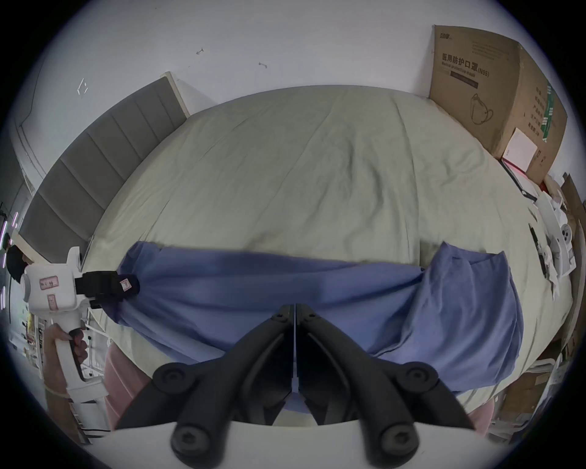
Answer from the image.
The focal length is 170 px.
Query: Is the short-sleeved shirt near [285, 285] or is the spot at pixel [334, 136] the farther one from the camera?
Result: The spot at pixel [334, 136] is the farther one.
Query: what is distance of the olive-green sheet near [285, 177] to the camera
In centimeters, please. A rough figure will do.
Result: Around 28 centimeters.
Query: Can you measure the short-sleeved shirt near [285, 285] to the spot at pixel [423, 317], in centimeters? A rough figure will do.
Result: About 15 centimeters apart.
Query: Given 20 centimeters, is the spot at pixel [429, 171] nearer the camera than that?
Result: Nope.
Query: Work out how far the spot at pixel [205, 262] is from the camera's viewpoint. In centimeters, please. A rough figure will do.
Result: It's about 22 centimeters away.
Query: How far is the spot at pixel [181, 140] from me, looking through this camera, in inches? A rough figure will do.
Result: Maybe 21 inches.
